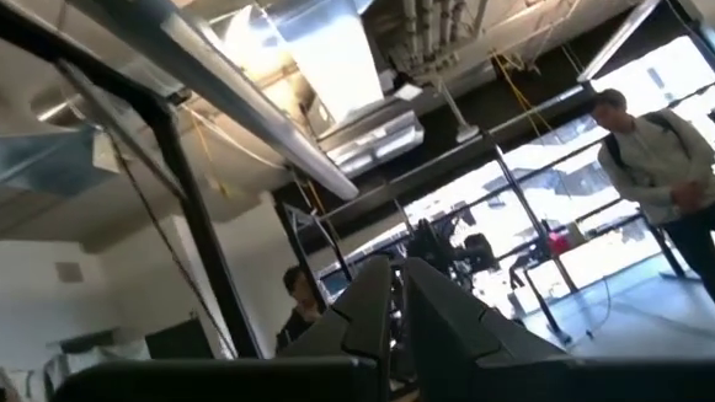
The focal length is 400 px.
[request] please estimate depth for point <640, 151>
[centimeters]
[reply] Roughly 225.5 centimeters
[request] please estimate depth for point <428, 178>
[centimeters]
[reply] Roughly 459.4 centimeters
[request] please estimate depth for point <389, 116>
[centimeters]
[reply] Roughly 409.3 centimeters
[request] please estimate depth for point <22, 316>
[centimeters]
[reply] Roughly 326.8 centimeters
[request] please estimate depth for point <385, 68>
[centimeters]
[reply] Roughly 349.8 centimeters
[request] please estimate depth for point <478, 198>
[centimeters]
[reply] Roughly 442.5 centimeters
